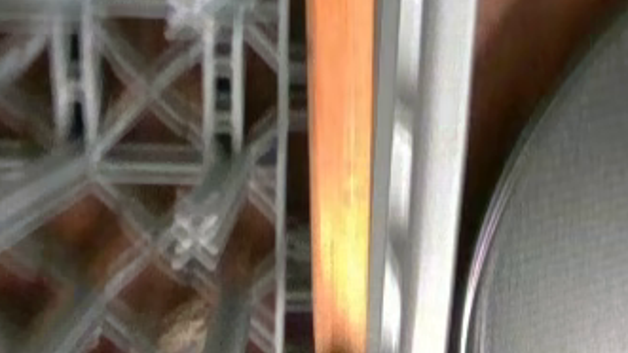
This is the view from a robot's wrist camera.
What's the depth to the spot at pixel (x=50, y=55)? 21.1 cm
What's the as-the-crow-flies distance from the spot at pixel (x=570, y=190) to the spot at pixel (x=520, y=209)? 2.1 cm
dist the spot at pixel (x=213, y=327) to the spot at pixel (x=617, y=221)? 16.2 cm
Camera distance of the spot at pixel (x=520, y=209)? 23.2 cm
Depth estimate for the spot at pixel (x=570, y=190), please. 23.2 cm
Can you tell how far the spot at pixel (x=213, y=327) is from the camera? 23.3 cm
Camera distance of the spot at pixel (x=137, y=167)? 21.8 cm
